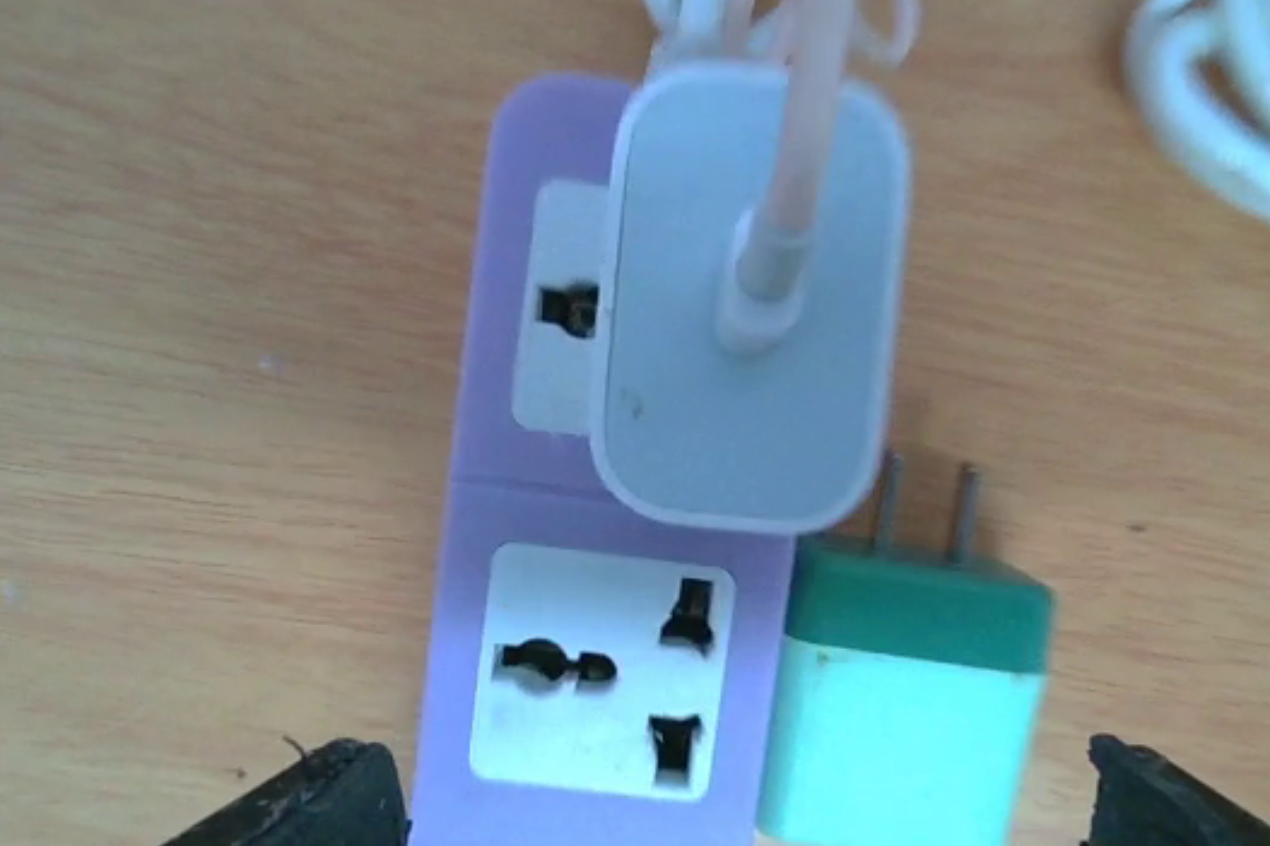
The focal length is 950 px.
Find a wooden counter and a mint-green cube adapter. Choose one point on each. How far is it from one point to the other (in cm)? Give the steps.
Wooden counter: pixel (186, 254), depth ~ 15.3 cm
Mint-green cube adapter: pixel (904, 724), depth ~ 13.9 cm
Difference in the image plane ~ 13.6 cm
Depth difference = 15.3 - 13.9 = 1.4 cm
Distance = sqrt(difference in the image plane**2 + depth difference**2) = sqrt(13.6**2 + 1.4**2) = 13.7 cm
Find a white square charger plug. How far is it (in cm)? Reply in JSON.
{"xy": [753, 290], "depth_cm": 8.6}
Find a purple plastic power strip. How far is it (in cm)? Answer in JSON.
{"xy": [528, 490], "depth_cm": 12.9}
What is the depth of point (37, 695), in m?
0.156
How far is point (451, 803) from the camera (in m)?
0.131
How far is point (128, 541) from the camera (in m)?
0.156
